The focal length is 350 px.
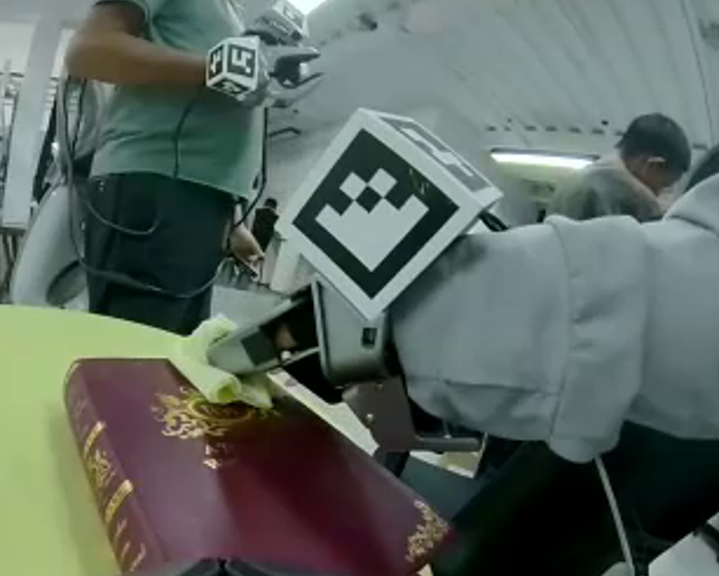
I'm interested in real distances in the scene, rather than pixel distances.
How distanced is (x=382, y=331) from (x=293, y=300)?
0.169ft

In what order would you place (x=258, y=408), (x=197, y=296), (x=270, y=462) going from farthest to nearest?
1. (x=197, y=296)
2. (x=258, y=408)
3. (x=270, y=462)

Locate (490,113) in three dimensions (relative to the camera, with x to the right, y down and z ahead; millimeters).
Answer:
(1512, -1932, 4150)

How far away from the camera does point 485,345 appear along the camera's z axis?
0.16 meters

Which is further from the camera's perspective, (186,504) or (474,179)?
(474,179)

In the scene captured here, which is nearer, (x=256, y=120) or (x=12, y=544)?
(x=12, y=544)

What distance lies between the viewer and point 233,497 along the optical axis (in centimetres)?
13.1

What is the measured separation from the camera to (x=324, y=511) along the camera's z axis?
14.8cm

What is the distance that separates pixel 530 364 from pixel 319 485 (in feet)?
0.38

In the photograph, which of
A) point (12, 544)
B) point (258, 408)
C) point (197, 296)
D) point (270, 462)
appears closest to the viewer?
point (12, 544)

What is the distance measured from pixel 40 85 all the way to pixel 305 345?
3952 millimetres

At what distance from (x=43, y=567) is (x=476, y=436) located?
22.2 centimetres

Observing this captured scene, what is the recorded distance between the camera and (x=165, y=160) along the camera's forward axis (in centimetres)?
59.2

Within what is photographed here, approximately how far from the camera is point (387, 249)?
15.1cm

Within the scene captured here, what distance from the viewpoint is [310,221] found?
0.524 feet

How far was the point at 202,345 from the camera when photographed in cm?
23.6

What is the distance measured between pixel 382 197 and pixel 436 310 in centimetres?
5.2

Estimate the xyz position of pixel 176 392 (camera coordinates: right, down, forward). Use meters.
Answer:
(-0.116, 0.065, 0.201)

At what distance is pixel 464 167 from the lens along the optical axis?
0.18m

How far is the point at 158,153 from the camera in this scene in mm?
586

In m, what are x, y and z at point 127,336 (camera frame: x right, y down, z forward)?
(-0.286, 0.049, 0.379)

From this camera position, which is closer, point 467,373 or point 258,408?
point 467,373

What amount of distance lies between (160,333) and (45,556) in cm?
38.2
